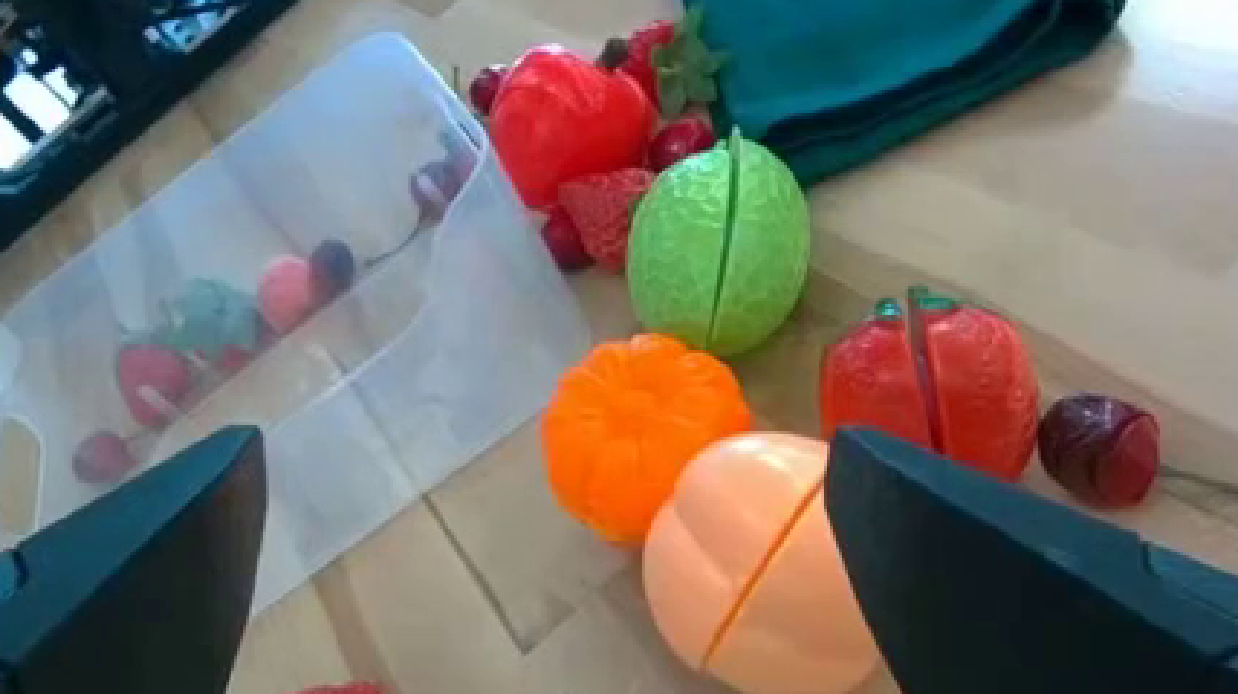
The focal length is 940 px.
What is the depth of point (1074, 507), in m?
0.19
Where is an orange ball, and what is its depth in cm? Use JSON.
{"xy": [646, 406], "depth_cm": 22.5}
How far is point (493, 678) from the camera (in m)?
0.24
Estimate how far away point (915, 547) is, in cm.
9.0
